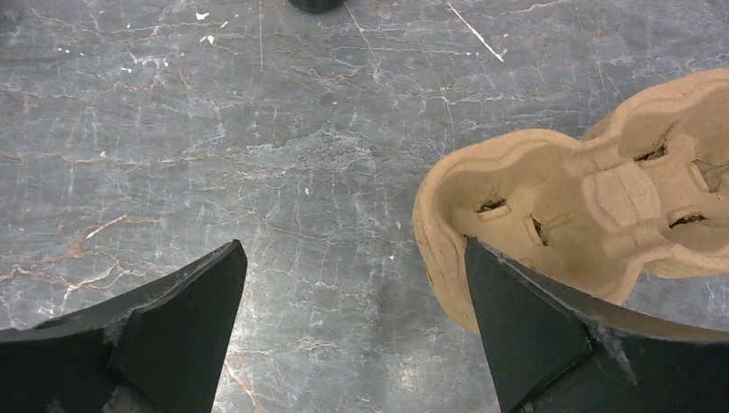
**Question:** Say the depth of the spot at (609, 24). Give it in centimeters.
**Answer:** 31.8 centimeters.

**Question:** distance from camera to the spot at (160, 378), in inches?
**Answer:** 3.4 inches.

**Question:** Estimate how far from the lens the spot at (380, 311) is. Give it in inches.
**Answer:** 10.8 inches.

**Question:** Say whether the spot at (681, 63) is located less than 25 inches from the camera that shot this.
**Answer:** Yes.

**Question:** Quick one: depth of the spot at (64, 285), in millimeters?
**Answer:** 286 millimeters.

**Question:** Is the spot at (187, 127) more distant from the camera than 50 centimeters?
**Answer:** No.

